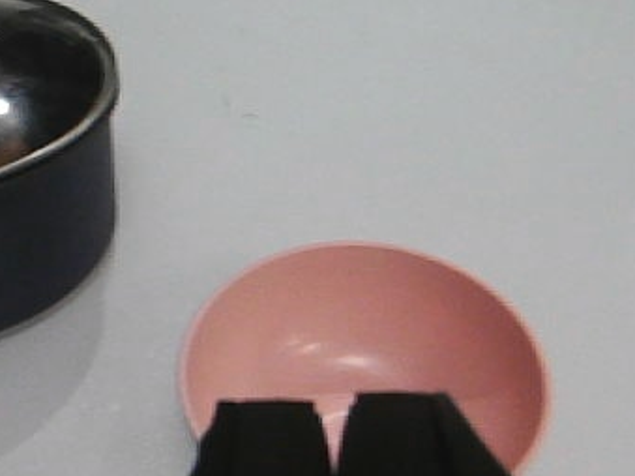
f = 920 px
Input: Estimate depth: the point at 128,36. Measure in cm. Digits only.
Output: 63.0
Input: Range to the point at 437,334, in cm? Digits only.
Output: 39.2
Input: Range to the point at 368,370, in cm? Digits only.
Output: 39.6
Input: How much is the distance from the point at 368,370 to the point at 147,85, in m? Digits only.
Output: 0.275
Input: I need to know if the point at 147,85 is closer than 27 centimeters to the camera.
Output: Nope.
